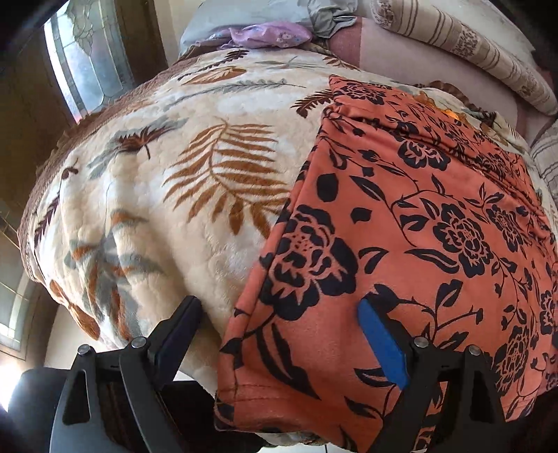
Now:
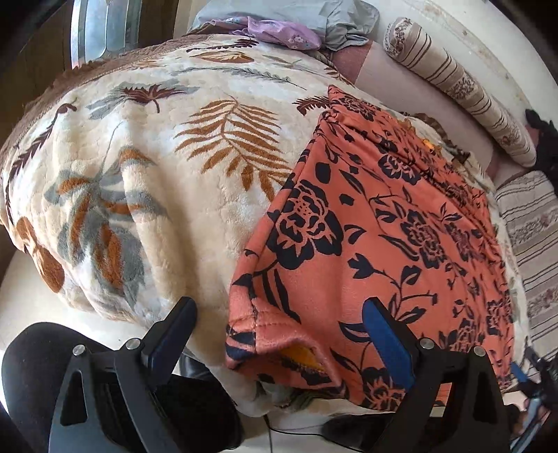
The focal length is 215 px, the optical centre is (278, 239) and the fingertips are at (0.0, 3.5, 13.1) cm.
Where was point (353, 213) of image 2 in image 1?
[371, 230]
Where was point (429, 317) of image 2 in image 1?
[472, 340]
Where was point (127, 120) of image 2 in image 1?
[117, 178]
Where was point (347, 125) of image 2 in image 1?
[354, 118]
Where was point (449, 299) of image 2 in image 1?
[497, 309]
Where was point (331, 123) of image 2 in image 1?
[335, 120]
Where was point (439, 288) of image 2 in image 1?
[485, 299]
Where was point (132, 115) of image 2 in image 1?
[122, 171]
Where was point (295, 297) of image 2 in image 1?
[299, 349]
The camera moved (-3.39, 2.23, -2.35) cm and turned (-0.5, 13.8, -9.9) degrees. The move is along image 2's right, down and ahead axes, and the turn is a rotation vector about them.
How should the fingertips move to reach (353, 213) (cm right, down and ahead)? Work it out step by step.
In image 1: (371, 230)
Lens distortion: small
Corrected for the turn = (371, 230) rotated by (0.5, -13.8, 9.9) degrees = (315, 240)
Shift in x = 315 - 353 = -38 px
Pixels from centre = 315 - 278 = 37 px
Depth = (focal length * move right - pixels from centre * move ahead) / shift = (215 * (-3.39) - 37 * (-2.35)) / (-38) = (-728.85 - (-86.95)) / (-38) = -641.9 / (-38) = 16.9 cm
Right of the camera: about 6.3 cm
Down from the camera: about -2.2 cm
From the fingertips = (right, down, depth) - fingertips = (6.3, -2.2, 16.9) - (0.0, 3.5, 13.1) = (6.3, -5.7, 3.8) cm
Is that point where the fingertips would close? no
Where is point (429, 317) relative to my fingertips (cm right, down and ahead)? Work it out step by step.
In image 1: (472, 340)
Lens distortion: too large to triangulate
Depth by eye: about 14.2 cm
Right of the camera: about 13.1 cm
Down from the camera: about 6.7 cm
From the fingertips = (right, down, depth) - fingertips = (13.1, 6.7, 14.2) - (0.0, 3.5, 13.1) = (13.1, 3.2, 1.1) cm
Is that point where the fingertips would close? no
